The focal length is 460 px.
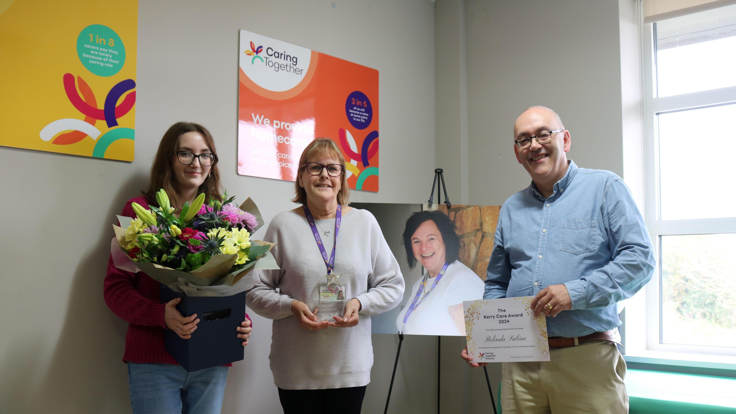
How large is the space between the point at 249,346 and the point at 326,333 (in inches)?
32.4

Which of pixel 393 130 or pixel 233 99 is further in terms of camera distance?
pixel 393 130

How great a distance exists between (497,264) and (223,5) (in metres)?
1.92

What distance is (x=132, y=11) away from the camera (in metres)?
2.11

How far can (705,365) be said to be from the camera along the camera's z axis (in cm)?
258

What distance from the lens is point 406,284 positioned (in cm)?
255

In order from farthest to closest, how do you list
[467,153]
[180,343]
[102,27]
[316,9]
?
[467,153], [316,9], [102,27], [180,343]

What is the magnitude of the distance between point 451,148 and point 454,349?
1477 mm

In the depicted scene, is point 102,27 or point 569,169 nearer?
point 569,169

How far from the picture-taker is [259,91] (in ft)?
8.40

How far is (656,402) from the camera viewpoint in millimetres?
2047

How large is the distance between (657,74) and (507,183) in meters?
1.18

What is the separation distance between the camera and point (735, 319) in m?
2.71

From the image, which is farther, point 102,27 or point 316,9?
point 316,9

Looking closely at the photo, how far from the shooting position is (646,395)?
215cm

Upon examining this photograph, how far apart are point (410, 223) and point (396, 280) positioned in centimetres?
67

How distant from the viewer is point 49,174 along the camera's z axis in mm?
1876

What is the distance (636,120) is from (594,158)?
404mm

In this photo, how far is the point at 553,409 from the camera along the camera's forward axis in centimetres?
153

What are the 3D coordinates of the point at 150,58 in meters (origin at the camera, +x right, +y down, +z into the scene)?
(-1.01, -0.69, 2.16)

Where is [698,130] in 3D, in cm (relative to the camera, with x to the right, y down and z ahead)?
(207, -48, 291)

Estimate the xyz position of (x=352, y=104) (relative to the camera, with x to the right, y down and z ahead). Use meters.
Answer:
(-0.10, -0.67, 3.05)

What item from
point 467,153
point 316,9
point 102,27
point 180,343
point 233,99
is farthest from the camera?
point 467,153
